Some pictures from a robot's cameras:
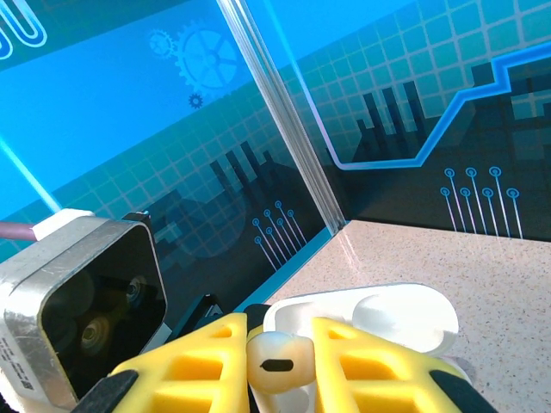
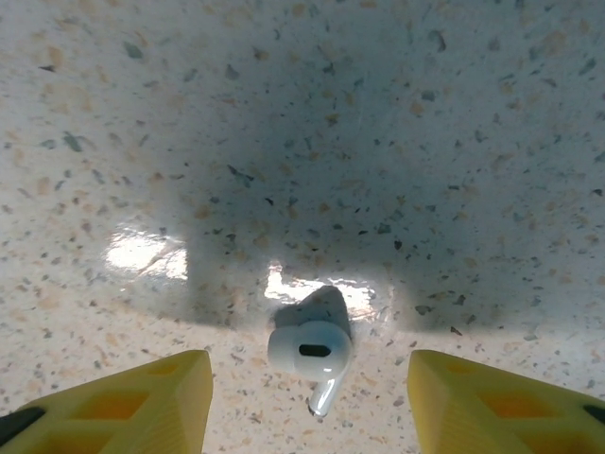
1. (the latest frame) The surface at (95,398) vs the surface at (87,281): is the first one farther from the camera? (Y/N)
N.
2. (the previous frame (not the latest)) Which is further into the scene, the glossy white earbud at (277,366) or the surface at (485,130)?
surface at (485,130)
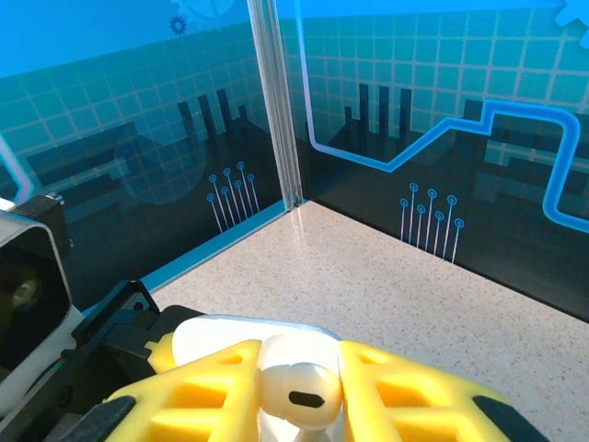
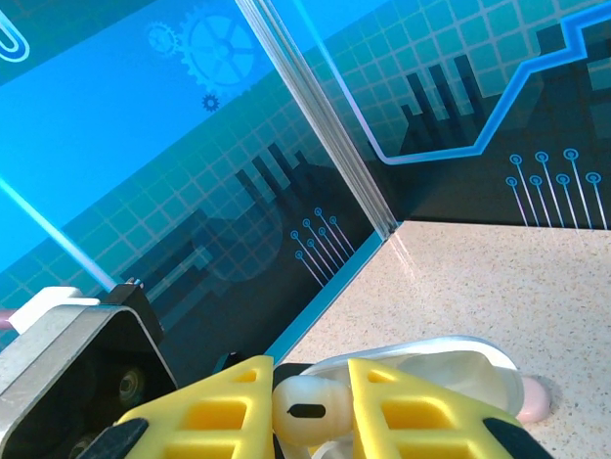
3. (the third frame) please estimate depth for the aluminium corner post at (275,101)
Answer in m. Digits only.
0.798
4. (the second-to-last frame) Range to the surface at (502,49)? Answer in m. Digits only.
0.450
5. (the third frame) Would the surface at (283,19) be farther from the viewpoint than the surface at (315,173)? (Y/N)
N.
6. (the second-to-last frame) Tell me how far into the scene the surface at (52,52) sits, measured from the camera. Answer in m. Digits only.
0.529
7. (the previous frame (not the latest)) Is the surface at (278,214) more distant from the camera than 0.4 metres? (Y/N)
Y.
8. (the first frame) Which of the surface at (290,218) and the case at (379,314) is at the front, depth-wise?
case at (379,314)
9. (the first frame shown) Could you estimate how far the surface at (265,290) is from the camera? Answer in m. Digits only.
0.783
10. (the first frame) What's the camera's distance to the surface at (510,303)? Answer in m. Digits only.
0.460
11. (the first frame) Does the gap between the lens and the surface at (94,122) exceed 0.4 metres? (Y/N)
Y.
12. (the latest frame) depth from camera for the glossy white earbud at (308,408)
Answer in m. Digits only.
0.075
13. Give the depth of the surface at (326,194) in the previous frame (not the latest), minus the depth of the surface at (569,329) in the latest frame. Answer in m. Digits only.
0.415
